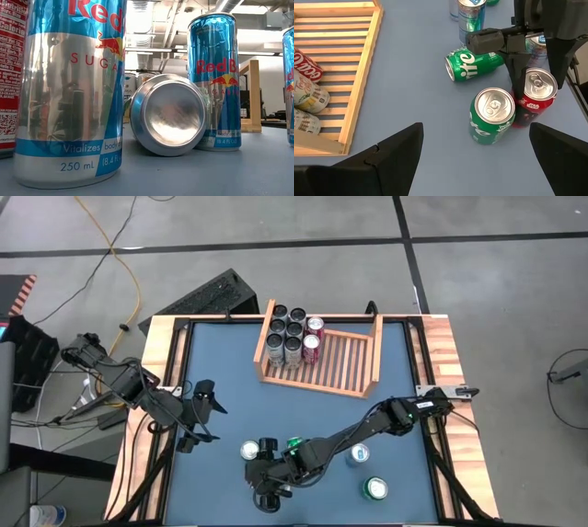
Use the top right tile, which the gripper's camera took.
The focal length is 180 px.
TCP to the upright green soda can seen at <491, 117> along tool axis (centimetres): 12.2
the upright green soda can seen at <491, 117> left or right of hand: right
